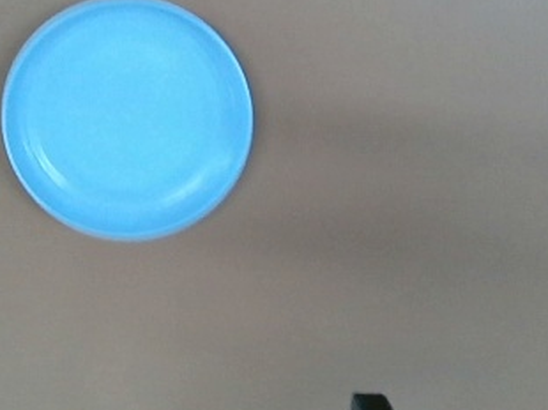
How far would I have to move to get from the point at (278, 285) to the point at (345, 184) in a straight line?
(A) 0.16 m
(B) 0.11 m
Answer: (B)
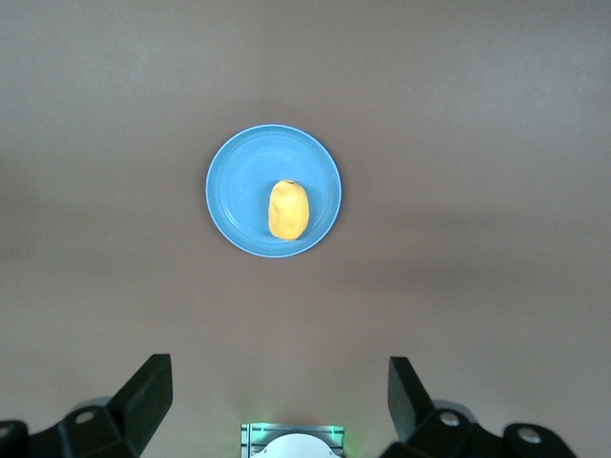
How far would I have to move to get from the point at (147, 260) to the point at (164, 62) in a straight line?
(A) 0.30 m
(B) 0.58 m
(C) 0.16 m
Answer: (A)
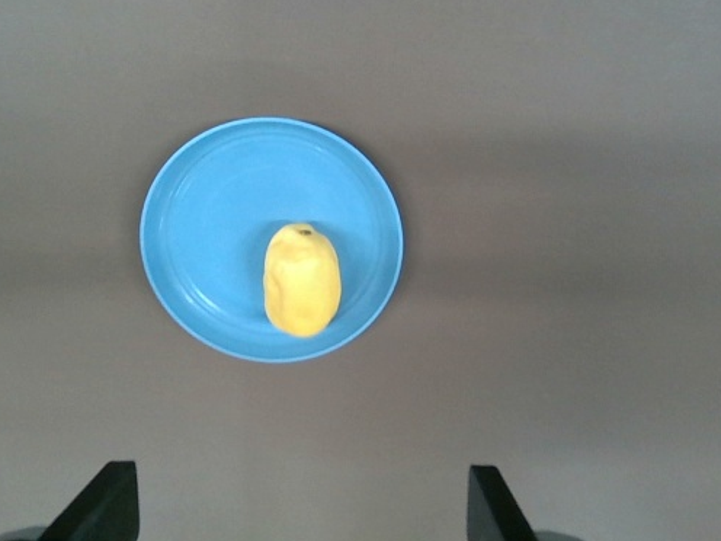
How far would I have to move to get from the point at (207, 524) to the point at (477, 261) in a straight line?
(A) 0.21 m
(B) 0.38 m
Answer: (B)
